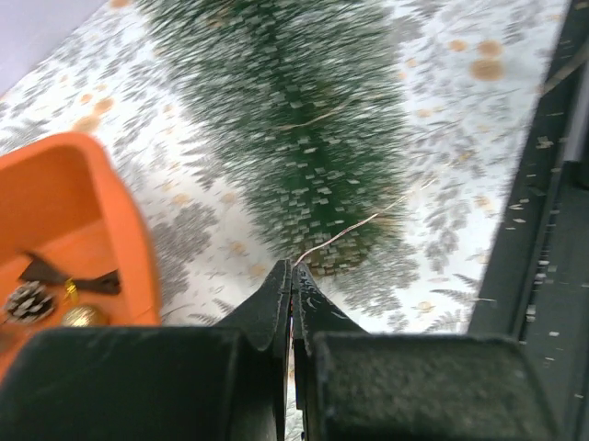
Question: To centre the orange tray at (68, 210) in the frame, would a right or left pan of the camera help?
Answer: Left

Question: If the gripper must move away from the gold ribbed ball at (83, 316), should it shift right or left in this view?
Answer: Right

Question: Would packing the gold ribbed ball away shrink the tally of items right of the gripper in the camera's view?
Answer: No

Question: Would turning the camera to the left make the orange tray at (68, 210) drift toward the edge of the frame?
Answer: No

